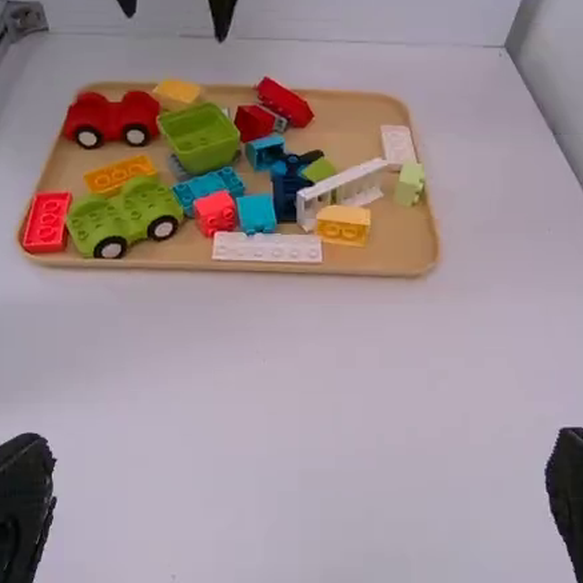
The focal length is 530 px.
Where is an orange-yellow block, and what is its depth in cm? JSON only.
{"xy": [344, 224], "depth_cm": 47.1}
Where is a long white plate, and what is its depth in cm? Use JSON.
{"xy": [266, 248], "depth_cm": 46.3}
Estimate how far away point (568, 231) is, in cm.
52.5
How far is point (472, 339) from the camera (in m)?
0.437
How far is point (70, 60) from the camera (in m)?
0.646
